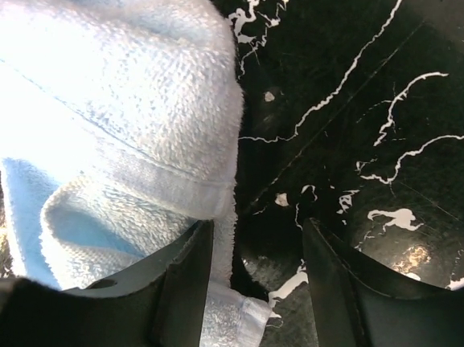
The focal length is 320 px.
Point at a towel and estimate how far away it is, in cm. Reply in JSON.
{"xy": [122, 100], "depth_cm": 10.9}
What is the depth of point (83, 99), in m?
0.11
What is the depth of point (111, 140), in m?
0.11
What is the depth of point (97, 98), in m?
0.11
